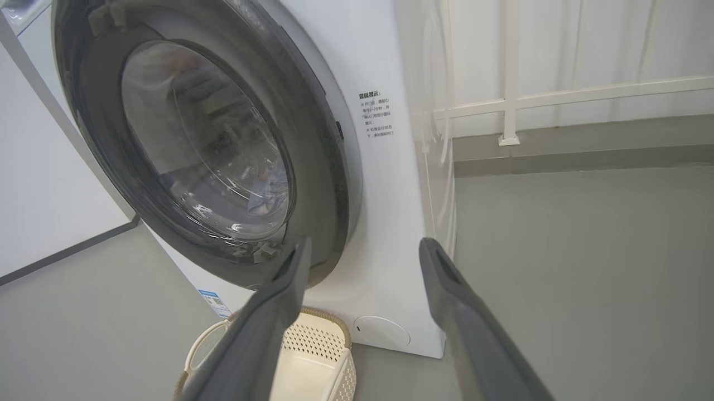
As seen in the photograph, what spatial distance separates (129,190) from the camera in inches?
17.94

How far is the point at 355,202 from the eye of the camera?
31.5 cm

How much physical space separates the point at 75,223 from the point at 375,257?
5.254 feet

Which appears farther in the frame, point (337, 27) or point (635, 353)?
point (635, 353)

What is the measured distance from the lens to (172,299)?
2.747ft

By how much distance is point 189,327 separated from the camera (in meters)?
0.72

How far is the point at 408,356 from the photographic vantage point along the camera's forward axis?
50.6 cm

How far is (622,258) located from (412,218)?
0.57 meters

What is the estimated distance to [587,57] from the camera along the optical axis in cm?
81.7

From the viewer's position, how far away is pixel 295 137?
271 millimetres

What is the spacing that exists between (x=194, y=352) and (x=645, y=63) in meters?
1.38

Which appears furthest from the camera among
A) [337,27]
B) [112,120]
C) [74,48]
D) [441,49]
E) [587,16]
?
[587,16]

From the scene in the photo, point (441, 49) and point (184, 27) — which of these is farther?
point (441, 49)

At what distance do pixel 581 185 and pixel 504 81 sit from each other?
1.343 ft

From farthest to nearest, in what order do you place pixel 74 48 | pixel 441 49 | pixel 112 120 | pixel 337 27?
1. pixel 441 49
2. pixel 112 120
3. pixel 74 48
4. pixel 337 27

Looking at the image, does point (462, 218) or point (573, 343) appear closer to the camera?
point (573, 343)

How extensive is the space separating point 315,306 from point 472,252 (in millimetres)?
421

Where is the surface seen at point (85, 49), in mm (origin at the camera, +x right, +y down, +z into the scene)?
(-332, -183, 311)

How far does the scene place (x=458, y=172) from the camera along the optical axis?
981mm

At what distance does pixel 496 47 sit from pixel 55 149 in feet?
5.86

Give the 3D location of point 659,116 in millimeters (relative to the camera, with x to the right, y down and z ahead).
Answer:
(1038, -284, 879)

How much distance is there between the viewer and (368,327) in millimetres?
486

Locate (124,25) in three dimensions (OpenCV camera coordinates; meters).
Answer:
(-0.253, -0.189, 0.280)
